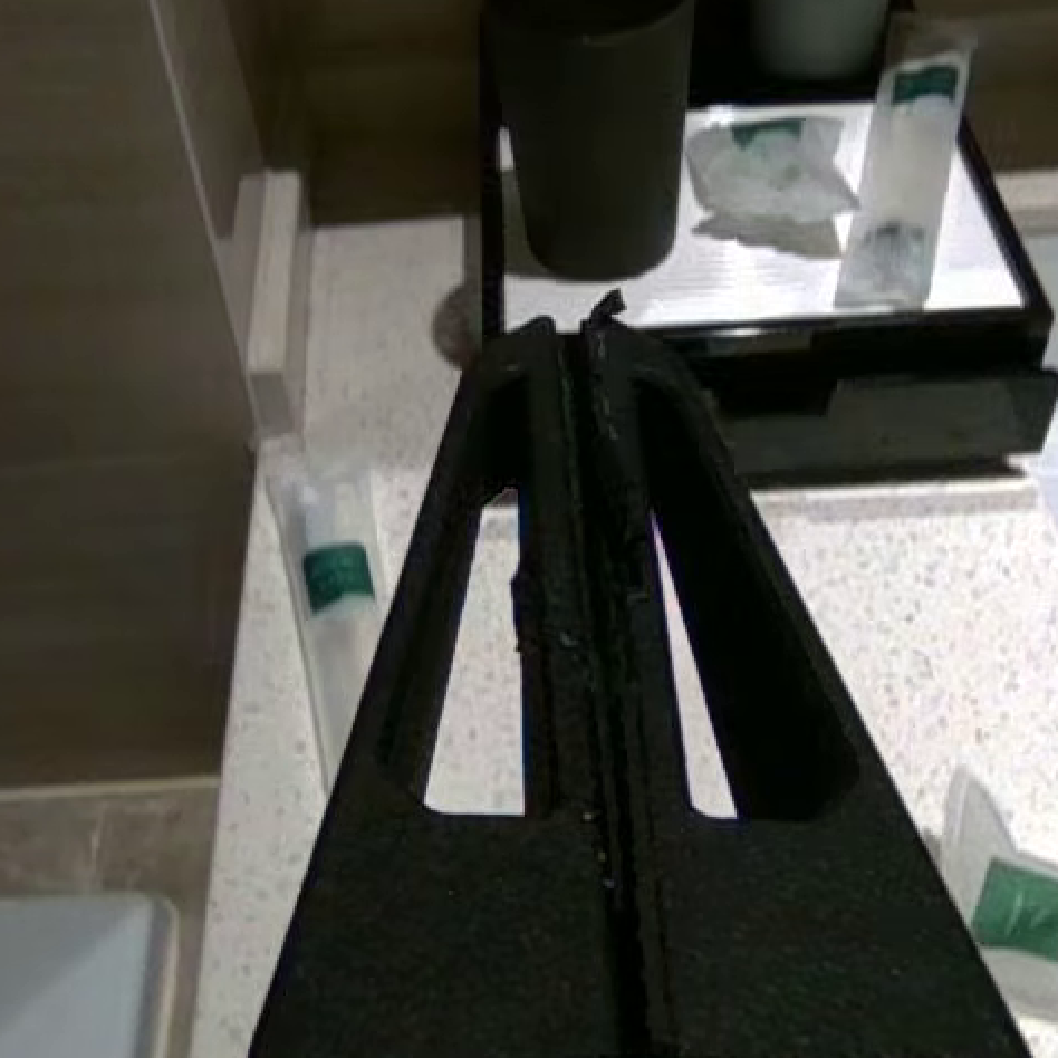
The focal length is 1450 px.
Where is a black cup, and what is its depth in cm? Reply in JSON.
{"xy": [592, 3], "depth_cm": 54.1}
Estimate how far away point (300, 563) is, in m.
0.557
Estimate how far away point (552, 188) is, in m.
0.545
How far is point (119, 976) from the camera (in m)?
0.697
